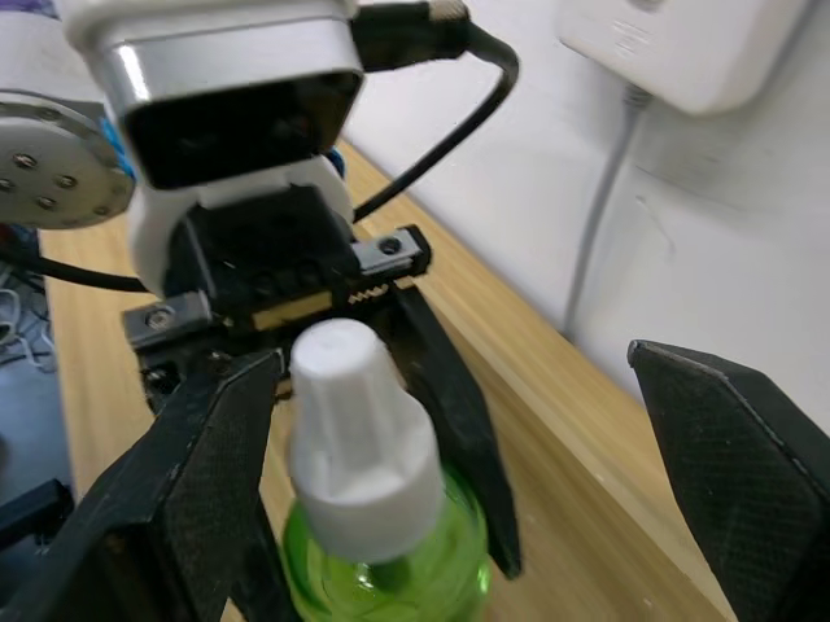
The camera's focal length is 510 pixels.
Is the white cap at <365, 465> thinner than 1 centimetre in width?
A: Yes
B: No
B
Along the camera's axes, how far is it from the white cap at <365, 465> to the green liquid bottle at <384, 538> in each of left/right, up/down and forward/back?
0.3 centimetres to the right / 1.4 centimetres down / 0.3 centimetres forward
